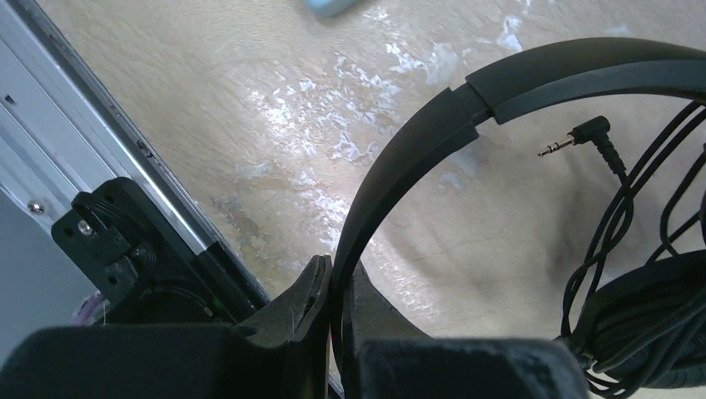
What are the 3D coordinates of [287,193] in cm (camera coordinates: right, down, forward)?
(-4.2, -0.6, 21.3)

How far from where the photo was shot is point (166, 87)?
20.3 centimetres

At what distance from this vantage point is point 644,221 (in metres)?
0.191

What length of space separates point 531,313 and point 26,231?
33.1cm

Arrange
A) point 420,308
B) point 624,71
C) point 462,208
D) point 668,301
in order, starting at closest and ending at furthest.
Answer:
point 624,71, point 668,301, point 462,208, point 420,308

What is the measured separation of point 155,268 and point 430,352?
9.52 inches

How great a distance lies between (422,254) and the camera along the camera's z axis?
214mm

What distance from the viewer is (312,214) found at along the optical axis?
215 millimetres

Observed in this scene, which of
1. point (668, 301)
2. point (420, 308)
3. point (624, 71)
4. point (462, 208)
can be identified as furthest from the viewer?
point (420, 308)

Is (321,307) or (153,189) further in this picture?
(153,189)

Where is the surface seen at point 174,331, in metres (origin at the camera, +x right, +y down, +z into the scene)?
(-0.017, 0.012, 0.033)

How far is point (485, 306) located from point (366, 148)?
0.121 meters

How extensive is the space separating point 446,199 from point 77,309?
267 millimetres

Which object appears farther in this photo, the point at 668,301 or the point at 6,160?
the point at 6,160

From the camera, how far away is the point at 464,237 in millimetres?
207

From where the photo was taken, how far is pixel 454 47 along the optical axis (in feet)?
0.581

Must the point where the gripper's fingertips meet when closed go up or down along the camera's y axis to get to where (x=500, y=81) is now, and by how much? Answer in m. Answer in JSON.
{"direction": "up", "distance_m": 0.052}

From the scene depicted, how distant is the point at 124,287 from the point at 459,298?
0.718ft

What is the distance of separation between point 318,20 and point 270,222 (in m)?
0.117

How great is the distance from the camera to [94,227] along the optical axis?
225 millimetres

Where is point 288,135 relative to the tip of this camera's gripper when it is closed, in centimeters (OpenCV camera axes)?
(-3.2, -6.3, 5.4)

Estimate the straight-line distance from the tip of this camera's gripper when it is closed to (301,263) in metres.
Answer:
0.080

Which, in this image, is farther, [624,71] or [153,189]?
[153,189]

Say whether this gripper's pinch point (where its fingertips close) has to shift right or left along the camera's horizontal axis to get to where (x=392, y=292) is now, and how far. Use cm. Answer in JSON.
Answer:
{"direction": "right", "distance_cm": 2.9}

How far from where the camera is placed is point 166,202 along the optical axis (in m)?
0.220

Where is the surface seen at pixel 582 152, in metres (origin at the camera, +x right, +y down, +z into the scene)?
(0.116, -0.026, 0.184)

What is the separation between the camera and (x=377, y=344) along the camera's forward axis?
0.033 meters
